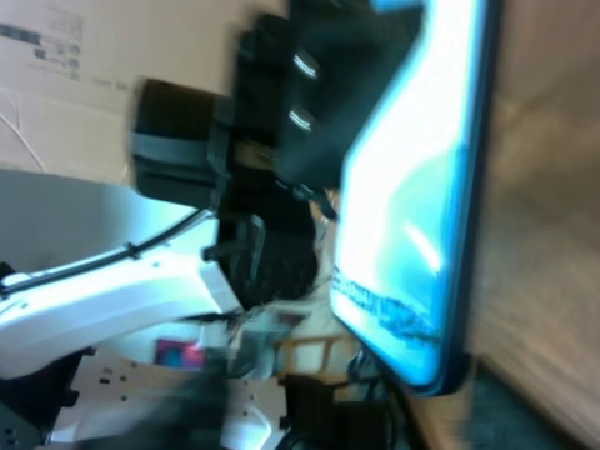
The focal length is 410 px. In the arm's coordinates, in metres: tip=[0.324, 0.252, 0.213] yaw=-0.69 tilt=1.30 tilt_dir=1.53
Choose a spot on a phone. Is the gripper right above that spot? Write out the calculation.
Phone: at (414, 163)
Going straight down, the gripper lands at: (393, 373)
Error right in the picture ≈ 0.021 m
Error up in the picture ≈ 0.047 m
Picture right, in the arm's axes = (cos(yaw), sin(yaw)) = (cos(-0.69), sin(-0.69)) = (0.771, -0.637)
Picture up, in the arm's axes = (-sin(yaw), cos(yaw)) = (0.637, 0.771)
Move = error right × picture right + error up × picture up = 0.021 × (0.771, -0.637) + 0.047 × (0.637, 0.771) = (0.046, 0.023) m
New position = tip + move = (0.324, 0.252) + (0.046, 0.023) = (0.370, 0.275) m
Distance to move = √(0.046² + 0.023²) = 0.051 m
Lined up (within 0.02 m)? 0.051 ≥ 0.02, so no
